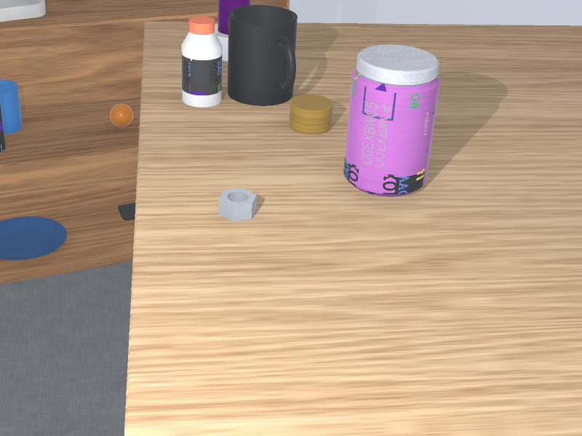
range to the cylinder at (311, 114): 100.1 cm
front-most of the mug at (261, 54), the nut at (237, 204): the nut
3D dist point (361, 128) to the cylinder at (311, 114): 14.8 cm
